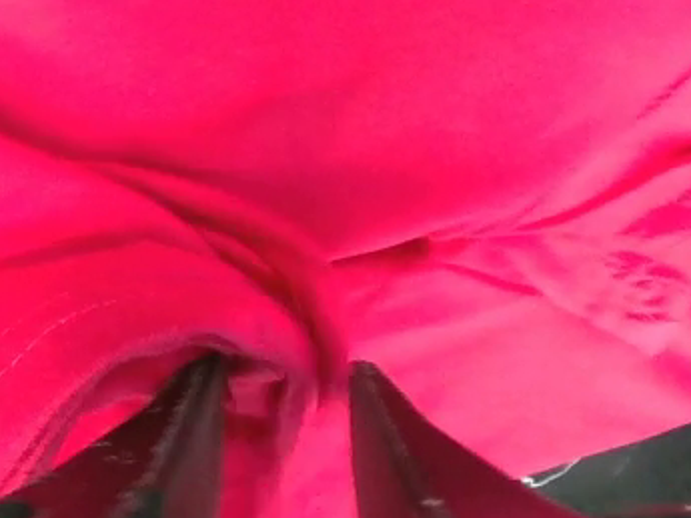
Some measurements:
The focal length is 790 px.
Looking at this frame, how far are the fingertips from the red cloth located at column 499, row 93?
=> 7.1 centimeters
